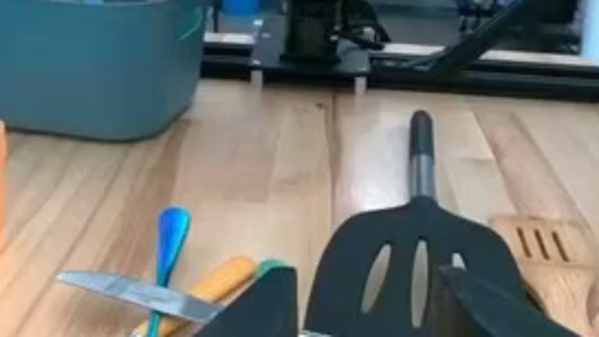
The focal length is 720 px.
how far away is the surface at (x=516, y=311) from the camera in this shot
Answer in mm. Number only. 87
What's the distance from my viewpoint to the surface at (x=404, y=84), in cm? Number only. 75.9
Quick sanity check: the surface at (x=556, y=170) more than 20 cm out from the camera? yes
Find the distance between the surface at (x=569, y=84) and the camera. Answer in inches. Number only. 29.7
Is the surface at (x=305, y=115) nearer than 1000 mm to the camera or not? yes
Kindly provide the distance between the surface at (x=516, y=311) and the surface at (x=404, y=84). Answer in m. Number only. 0.685
